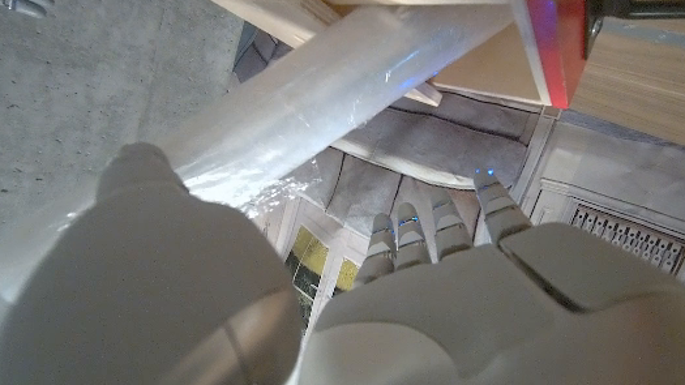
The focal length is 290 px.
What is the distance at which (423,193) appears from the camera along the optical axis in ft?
1.881

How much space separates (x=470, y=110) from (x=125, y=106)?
2.789 ft

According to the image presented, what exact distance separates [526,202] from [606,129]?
0.505ft

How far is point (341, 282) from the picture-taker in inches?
26.57

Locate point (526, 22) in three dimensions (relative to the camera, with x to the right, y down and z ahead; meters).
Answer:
(0.067, -0.057, 0.101)

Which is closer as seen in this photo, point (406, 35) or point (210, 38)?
point (406, 35)

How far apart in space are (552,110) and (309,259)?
580mm

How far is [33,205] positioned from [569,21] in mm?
1041

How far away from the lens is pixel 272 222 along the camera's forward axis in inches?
34.13

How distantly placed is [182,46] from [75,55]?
0.227m

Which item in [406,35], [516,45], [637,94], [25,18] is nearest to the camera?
[406,35]

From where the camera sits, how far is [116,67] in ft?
2.475

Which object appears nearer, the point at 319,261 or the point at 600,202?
the point at 600,202

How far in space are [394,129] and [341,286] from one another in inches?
13.81

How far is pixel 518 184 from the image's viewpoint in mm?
493

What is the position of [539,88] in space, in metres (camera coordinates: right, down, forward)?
(0.110, -0.054, 0.154)

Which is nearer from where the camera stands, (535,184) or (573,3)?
(573,3)

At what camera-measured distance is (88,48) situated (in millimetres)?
706

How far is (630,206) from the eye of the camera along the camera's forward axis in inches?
16.31

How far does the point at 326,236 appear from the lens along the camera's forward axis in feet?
2.324

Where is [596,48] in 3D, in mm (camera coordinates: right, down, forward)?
(245, -127, 262)

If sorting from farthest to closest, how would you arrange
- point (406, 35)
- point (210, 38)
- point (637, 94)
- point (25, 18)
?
point (210, 38), point (25, 18), point (637, 94), point (406, 35)

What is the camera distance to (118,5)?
714 millimetres
